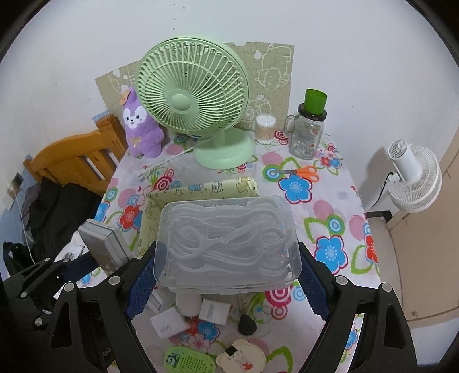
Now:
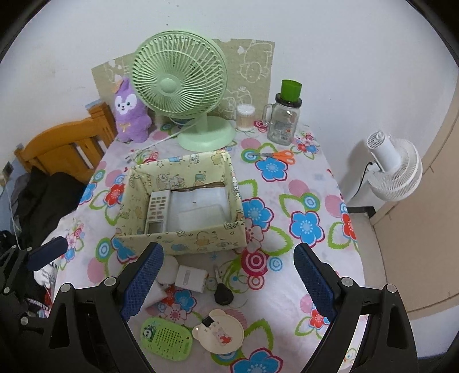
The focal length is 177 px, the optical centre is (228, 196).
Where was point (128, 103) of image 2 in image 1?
[137, 116]
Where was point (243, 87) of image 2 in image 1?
[262, 95]
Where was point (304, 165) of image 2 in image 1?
[328, 182]
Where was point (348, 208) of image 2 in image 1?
[366, 213]
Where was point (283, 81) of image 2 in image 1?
[307, 91]
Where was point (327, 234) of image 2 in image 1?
[351, 259]
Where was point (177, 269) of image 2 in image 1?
[201, 302]
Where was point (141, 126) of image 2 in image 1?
[153, 140]
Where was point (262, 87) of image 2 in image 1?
[281, 95]
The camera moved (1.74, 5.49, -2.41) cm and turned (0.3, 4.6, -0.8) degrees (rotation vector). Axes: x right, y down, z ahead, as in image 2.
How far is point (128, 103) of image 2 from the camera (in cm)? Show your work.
Match in image 1: (137, 116)
Lens distortion: too large to triangulate
Estimated depth ≈ 41.9 cm
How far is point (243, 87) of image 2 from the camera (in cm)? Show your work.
Match in image 1: (262, 95)
Lens distortion: too large to triangulate
Estimated depth ≈ 47.9 cm
